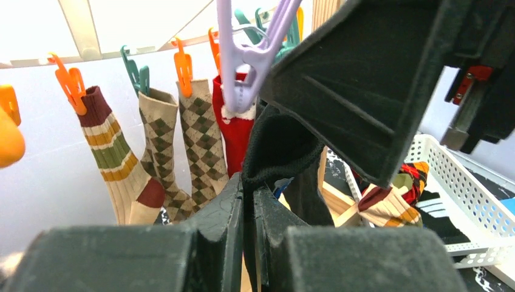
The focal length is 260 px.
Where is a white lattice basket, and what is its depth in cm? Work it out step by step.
Pixel: (480, 216)
Edges: (437, 142), (495, 264)
Size in pixels = sqrt((495 - 437)^2 + (264 - 142)^2) = 135 px
True size ≈ 25.2 cm
Depth = focal length * true size / size in pixels = 260 * 25.2 / 135 = 48.5 cm
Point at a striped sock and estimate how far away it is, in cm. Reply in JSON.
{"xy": [136, 191], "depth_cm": 40.5}
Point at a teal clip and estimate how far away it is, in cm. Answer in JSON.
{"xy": [144, 88], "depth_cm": 34.1}
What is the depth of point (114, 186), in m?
0.38
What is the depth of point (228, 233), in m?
0.07
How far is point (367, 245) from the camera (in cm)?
3.2
